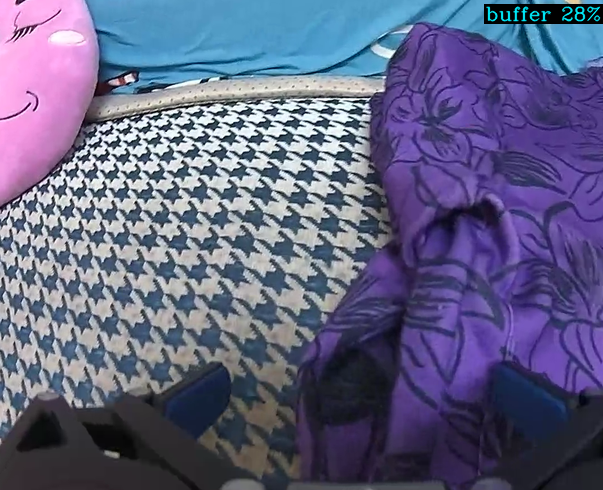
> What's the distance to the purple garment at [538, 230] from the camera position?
About 17.2 centimeters from the camera.
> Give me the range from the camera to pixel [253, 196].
I'd estimate 28.0 centimeters.
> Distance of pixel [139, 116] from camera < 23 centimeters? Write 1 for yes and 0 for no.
0
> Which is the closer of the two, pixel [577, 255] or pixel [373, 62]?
Pixel [577, 255] is in front.
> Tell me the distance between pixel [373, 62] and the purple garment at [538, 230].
Close to 26.5 centimeters.
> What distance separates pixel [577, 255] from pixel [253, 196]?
Looks like 20.0 centimeters.
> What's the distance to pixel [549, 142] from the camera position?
21.5 centimeters.
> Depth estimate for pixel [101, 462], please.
It's roughly 6.5 centimeters from the lens.
